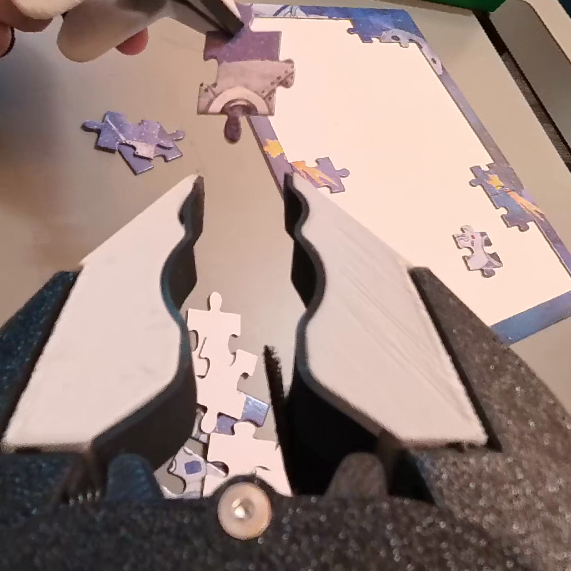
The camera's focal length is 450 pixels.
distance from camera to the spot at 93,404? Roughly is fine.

Approximately 3 inches

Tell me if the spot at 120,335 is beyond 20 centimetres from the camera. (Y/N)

N

